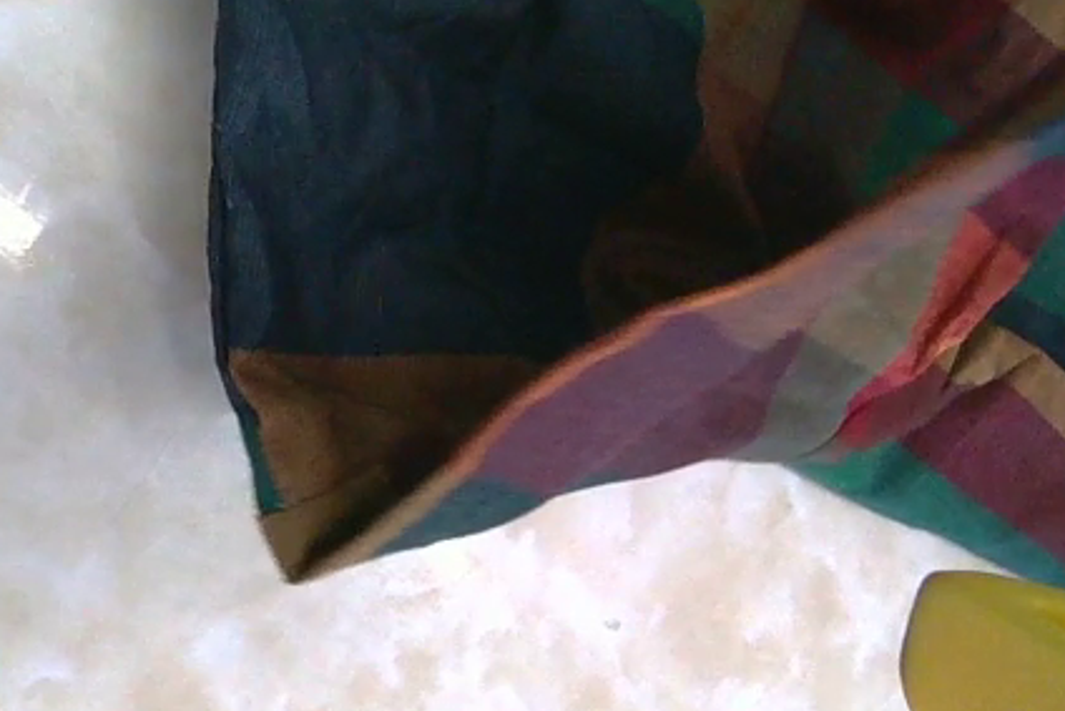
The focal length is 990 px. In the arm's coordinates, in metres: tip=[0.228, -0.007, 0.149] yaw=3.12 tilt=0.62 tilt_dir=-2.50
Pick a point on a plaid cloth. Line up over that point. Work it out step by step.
Plaid cloth: pixel (722, 21)
Where the gripper would land: (100, 362)
Offset right in the picture ~ 0.154 m
Offset up in the picture ~ 0.081 m
Picture right, in the arm's axes = (cos(yaw), sin(yaw)) = (cos(3.12), sin(3.12)) = (-1.000, 0.022)
Picture up, in the arm's axes = (-sin(yaw), cos(yaw)) = (-0.022, -1.000)
Move = offset right * picture right + offset up * picture up = 0.154 * (-1.000, 0.022) + 0.081 * (-0.022, -1.000) = (-0.156, -0.078) m
Goal = tip + move = (0.228, -0.007) + (-0.156, -0.078) = (0.072, -0.085) m
Distance to move = sqrt((-0.156)**2 + (-0.078)**2) = 0.174 m
Lined up already (within 0.02 m)? 0.174 >= 0.02, so no
